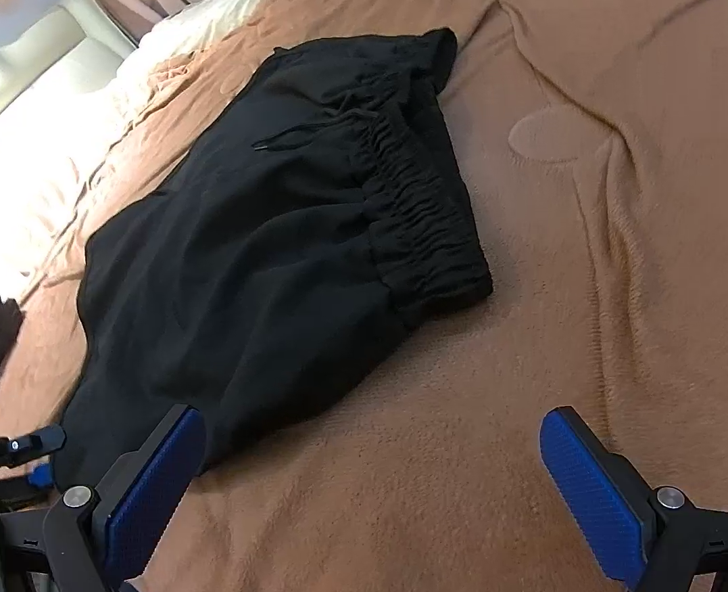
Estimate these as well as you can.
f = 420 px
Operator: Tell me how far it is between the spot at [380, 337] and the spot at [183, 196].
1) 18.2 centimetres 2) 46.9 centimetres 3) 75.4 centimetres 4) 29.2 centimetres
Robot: 4)
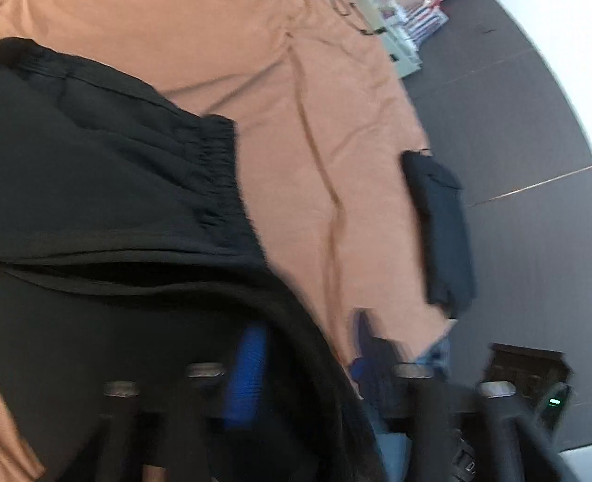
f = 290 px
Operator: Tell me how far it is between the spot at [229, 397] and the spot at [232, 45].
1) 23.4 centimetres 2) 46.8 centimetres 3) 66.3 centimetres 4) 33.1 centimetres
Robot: 4)
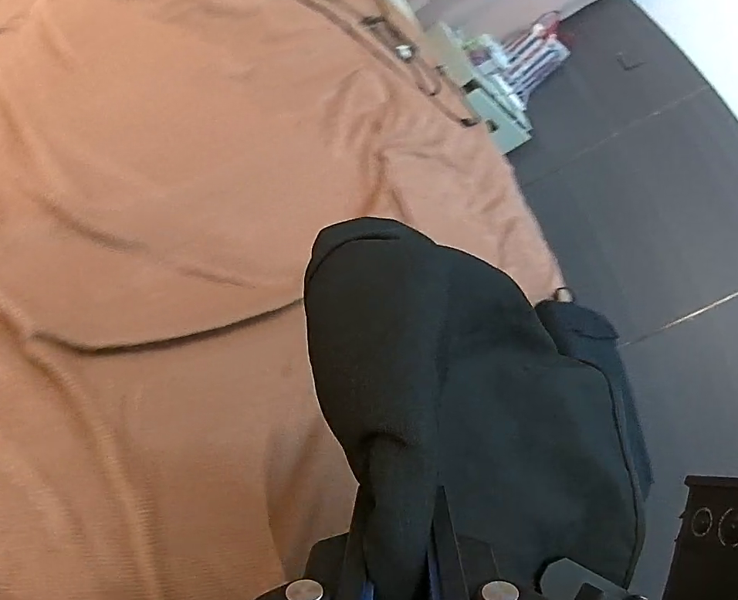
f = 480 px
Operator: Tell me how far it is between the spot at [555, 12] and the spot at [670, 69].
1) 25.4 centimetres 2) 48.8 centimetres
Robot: 2)
